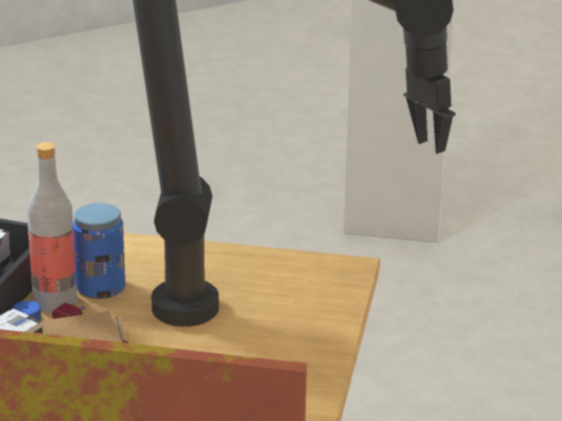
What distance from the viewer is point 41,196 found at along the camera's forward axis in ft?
8.550

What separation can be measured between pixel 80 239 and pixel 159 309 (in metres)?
0.185

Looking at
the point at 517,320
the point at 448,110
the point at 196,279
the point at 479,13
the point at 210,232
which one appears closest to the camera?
the point at 448,110

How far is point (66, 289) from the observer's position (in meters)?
2.682

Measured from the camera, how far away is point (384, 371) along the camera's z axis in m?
3.895

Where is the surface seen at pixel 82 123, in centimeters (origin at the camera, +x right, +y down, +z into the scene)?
(-66.2, -29.2, 520.2)

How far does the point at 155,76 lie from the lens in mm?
2469

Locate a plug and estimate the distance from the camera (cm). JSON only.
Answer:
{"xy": [67, 310], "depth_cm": 265.2}

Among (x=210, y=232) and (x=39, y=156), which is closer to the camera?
(x=39, y=156)

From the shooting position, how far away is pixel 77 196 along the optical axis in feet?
15.496

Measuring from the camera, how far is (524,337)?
4046 mm

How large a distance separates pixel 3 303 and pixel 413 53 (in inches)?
32.32

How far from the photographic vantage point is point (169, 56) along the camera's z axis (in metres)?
2.457

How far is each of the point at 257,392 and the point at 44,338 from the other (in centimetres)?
27.8

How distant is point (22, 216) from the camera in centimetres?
460.7

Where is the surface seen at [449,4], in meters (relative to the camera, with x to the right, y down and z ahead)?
(0.256, -0.313, 2.369)

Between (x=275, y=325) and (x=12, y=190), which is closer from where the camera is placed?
(x=275, y=325)

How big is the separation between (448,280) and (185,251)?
1806 mm

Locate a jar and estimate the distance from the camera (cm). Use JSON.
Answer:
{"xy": [99, 251], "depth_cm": 268.6}
